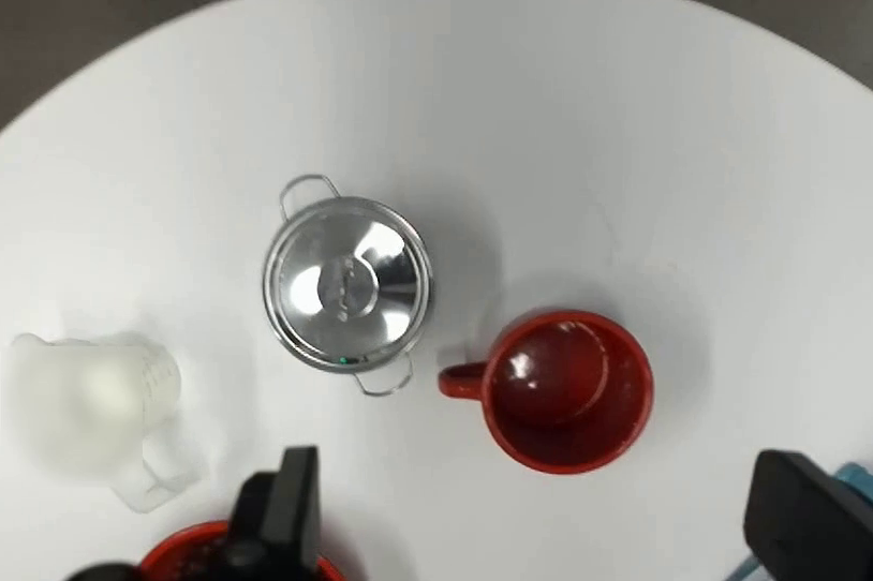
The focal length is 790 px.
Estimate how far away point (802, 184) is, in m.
0.47
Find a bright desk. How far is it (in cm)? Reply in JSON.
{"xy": [725, 161], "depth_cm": 46.7}
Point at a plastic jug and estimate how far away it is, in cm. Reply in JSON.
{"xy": [71, 405], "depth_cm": 45.9}
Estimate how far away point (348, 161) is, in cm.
49.1
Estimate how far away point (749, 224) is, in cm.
47.3
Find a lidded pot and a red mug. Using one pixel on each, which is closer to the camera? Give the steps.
Lidded pot: at (348, 287), depth ~ 44.1 cm
Red mug: at (566, 391), depth ~ 50.0 cm
Compare the depths: 44.1 < 50.0
Closer to the camera: lidded pot
